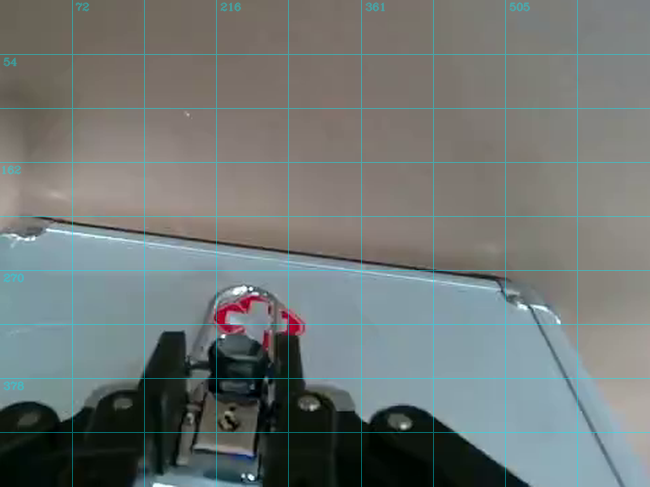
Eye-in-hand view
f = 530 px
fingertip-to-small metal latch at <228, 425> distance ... 2.3 cm.
